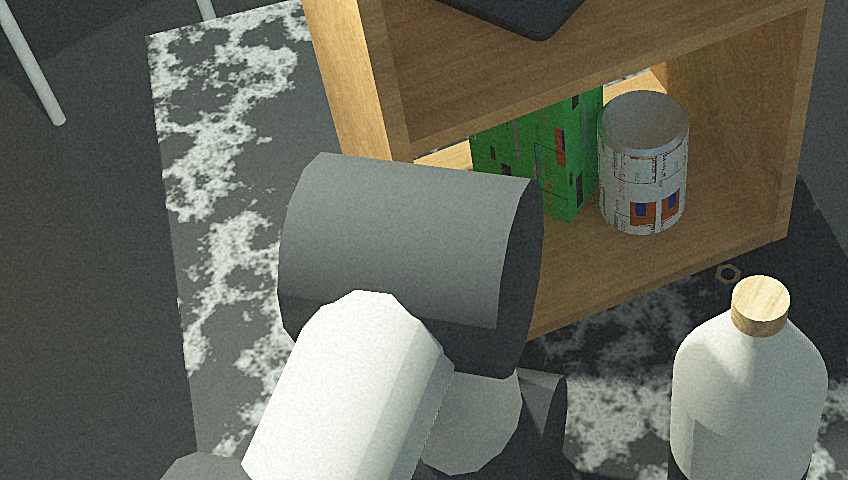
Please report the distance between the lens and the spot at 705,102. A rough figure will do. 109 centimeters
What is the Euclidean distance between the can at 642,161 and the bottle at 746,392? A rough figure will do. 34 centimeters
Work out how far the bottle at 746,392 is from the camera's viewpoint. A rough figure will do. 69 centimeters
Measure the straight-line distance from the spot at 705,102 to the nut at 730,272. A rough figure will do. 16 centimeters
